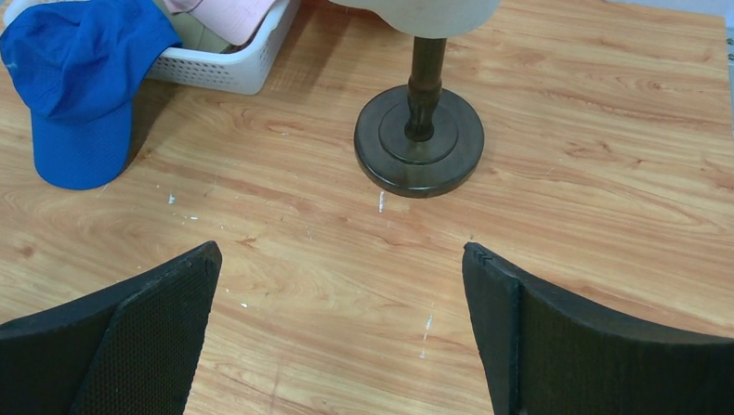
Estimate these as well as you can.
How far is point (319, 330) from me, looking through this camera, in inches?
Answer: 15.9 inches
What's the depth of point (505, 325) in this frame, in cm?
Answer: 10.7 centimetres
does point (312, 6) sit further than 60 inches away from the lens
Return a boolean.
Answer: false
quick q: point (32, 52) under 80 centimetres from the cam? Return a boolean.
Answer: true
